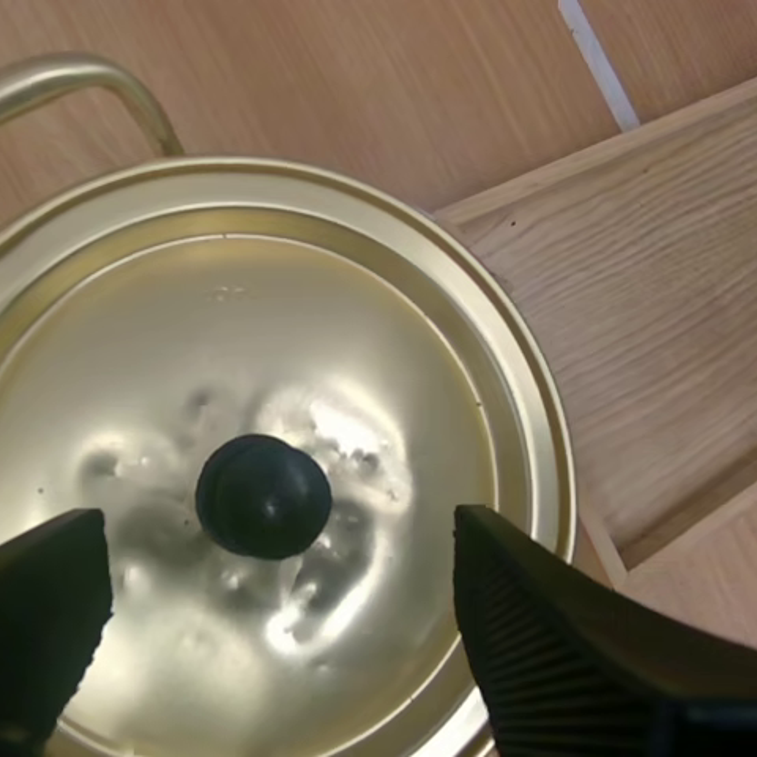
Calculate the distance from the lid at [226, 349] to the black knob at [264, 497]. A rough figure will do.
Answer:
2 inches.
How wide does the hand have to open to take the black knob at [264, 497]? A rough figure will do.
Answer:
1 inch.
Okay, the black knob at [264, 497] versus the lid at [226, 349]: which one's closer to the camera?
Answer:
The black knob.
